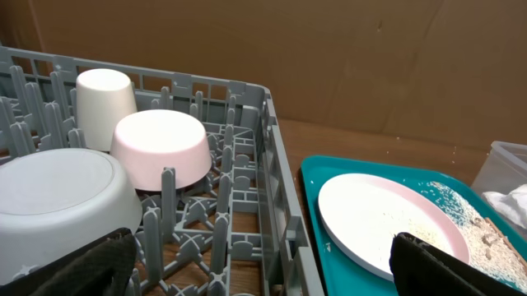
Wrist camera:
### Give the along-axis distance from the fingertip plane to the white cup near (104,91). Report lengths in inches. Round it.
9 in.

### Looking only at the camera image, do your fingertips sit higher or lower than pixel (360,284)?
The fingertips are higher in the camera image.

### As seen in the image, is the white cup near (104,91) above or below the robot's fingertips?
In the image, the white cup near (104,91) is above the robot's fingertips.

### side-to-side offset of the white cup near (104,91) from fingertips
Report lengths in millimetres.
Just about 179 mm to the left.

